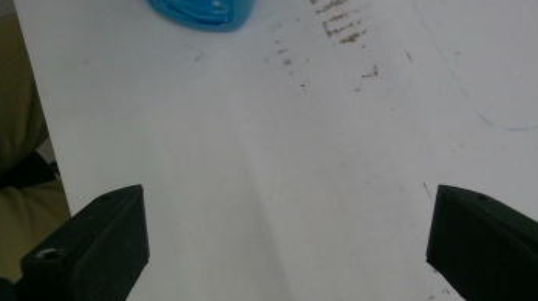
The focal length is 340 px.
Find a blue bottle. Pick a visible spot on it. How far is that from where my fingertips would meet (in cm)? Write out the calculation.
Where the fingertips would meet: pixel (282, 201), depth ≈ 11.2 cm
Blue bottle: pixel (214, 14), depth ≈ 24.5 cm
Forward = object depth - fingertip depth = 24.5 - 11.2 = 13.3 cm
Right of the fingertips ≈ -4.0 cm
Down from the fingertips ≈ -12.9 cm
Straight-line distance = √(forward² + right² + down²) = √(13.3² + (-4.0)² + (-12.9)²) = 19.0 cm
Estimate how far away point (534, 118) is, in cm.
25.1
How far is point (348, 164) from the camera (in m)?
0.242
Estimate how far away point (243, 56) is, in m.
0.260
